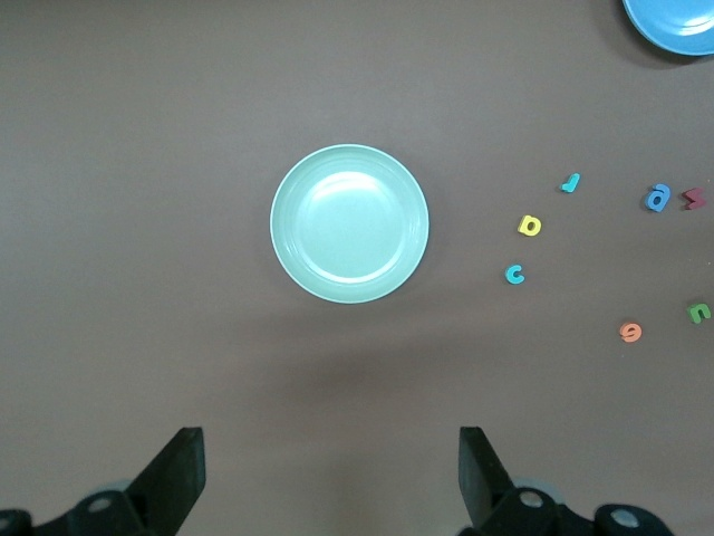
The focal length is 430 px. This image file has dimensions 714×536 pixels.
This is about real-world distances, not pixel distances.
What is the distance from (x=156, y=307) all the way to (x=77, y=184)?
18.7 centimetres

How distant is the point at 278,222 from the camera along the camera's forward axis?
1.783 ft

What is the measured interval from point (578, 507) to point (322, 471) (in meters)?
0.374

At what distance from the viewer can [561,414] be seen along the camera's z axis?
0.602m

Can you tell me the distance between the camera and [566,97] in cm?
54.0

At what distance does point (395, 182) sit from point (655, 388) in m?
0.461

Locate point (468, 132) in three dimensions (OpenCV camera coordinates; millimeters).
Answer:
(136, -178, 546)

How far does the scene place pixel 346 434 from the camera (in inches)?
23.84

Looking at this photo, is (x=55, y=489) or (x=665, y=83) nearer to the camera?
(x=665, y=83)

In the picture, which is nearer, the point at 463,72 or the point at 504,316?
the point at 463,72

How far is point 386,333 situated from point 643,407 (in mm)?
377

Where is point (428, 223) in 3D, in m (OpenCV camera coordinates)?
(0.089, -0.064, 0.562)

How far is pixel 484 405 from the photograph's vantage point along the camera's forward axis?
0.599 metres

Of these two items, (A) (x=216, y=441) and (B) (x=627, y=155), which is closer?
(B) (x=627, y=155)

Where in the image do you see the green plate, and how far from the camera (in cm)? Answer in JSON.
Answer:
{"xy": [348, 223], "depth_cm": 55.7}

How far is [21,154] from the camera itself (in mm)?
549

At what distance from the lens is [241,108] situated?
54.1 centimetres

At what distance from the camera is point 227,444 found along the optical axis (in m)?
0.608
